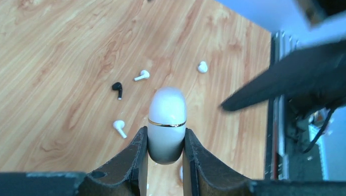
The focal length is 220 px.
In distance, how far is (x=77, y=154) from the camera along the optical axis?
12.22 inches

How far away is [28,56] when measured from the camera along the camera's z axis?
357 mm

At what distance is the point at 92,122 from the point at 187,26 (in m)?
0.35

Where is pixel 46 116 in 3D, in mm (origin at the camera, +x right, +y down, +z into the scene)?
(-192, 28, 321)

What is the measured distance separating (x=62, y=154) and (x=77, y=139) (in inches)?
1.18

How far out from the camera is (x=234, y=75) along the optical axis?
53.2 cm

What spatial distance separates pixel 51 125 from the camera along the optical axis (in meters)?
0.32

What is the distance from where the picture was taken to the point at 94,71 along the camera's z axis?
391 mm

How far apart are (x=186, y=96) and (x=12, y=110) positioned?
0.973 feet

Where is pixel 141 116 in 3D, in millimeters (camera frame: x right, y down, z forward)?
(-56, 33, 381)

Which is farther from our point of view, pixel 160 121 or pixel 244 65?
pixel 244 65

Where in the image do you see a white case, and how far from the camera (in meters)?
(167, 116), 0.116 meters

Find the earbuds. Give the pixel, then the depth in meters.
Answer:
[119,128], 0.344 meters

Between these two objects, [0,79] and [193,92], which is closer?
[0,79]

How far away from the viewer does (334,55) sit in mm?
108

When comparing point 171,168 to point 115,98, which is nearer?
point 171,168

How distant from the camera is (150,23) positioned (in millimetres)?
509

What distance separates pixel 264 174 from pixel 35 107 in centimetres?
42.4

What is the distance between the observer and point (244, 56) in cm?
58.7
